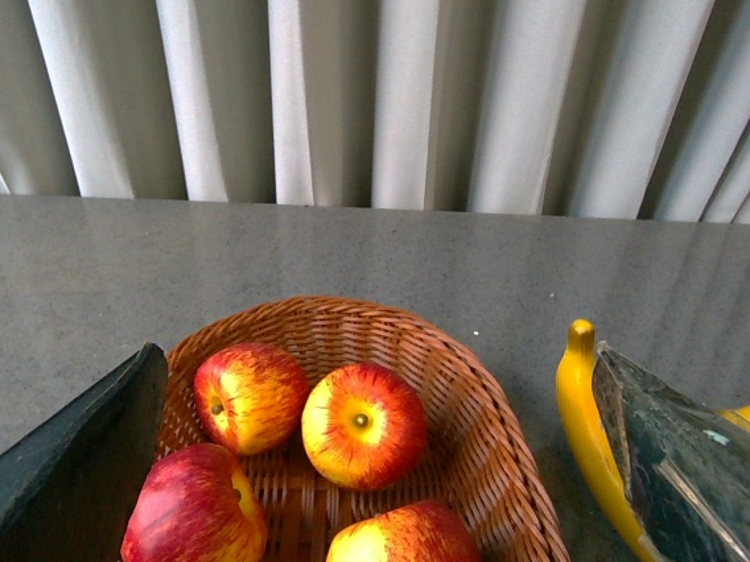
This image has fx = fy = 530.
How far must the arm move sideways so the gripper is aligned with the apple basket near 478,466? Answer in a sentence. The lateral shift required before the jaws line up with the apple basket near 478,466 is 80 mm to the right.
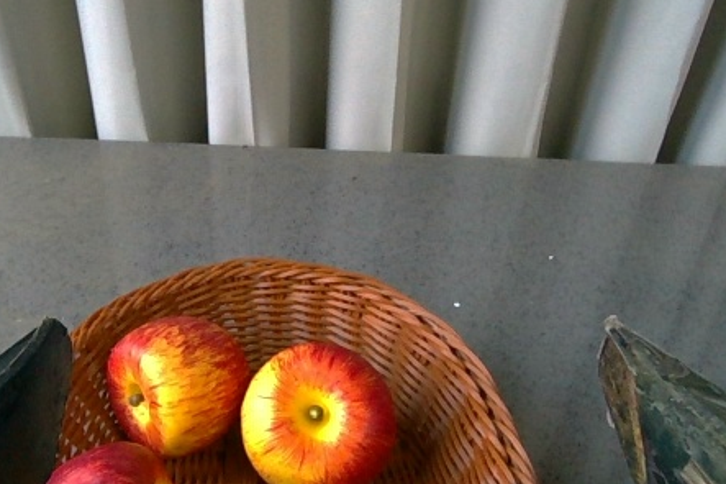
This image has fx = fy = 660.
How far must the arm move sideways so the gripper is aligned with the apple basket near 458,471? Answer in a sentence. The lateral shift required before the jaws line up with the apple basket near 458,471 is 80 mm to the right.
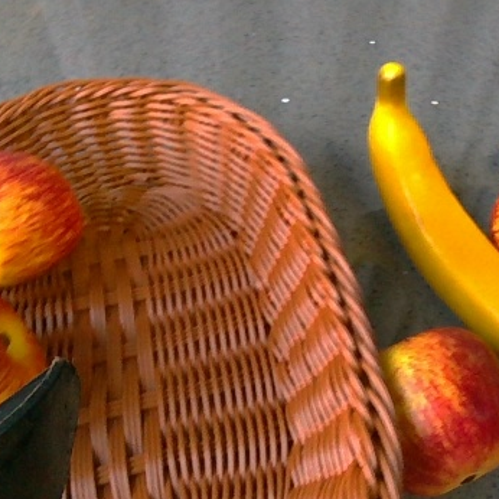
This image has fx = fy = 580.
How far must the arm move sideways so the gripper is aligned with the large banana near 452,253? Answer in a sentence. The lateral shift required before the jaws line up with the large banana near 452,253 is 99 mm to the right.
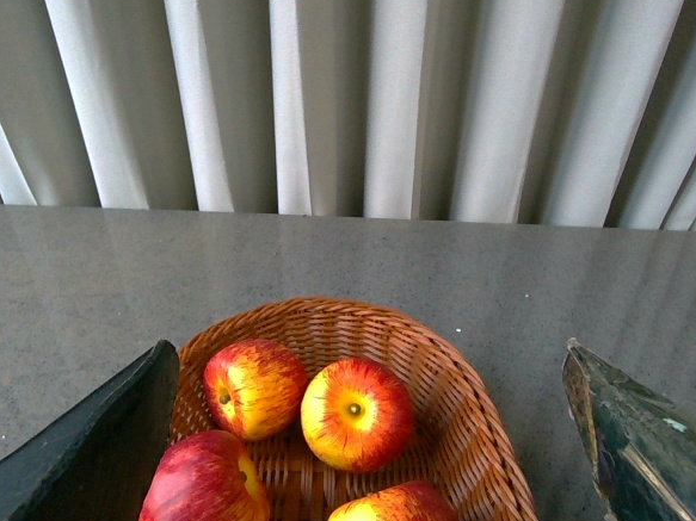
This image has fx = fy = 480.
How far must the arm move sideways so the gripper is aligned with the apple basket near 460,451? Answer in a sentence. The lateral shift required before the jaws line up with the apple basket near 460,451 is 80 mm to the right.
